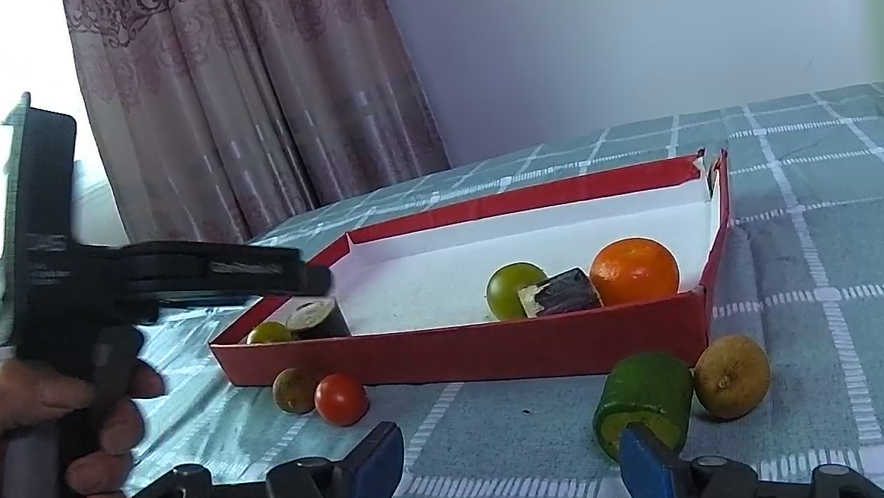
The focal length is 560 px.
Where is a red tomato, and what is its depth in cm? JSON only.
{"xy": [341, 400], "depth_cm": 26.3}
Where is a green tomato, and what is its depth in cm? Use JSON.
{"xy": [503, 289], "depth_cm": 29.0}
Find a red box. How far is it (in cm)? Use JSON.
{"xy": [387, 265], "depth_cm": 46.9}
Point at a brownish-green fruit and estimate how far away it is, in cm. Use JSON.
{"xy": [295, 387], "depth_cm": 28.7}
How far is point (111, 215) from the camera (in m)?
0.848
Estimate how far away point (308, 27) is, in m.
1.220
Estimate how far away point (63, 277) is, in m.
0.149
